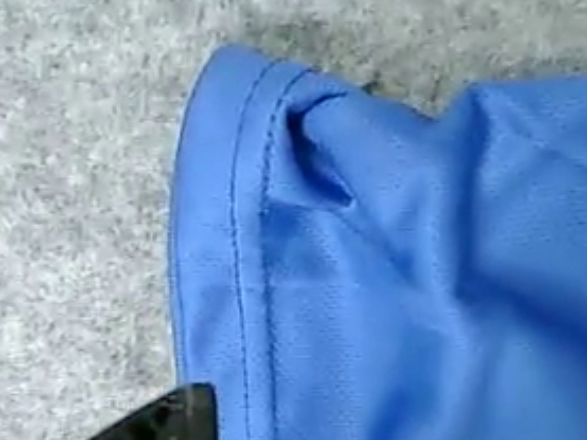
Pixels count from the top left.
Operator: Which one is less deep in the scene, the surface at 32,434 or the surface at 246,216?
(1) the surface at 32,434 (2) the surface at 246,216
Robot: 2
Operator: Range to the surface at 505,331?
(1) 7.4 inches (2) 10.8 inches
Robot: 1
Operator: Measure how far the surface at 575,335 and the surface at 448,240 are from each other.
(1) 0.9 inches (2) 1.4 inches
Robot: 2
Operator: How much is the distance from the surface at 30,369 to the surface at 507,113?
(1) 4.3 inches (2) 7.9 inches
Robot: 1
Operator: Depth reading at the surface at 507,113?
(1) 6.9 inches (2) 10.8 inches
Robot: 1
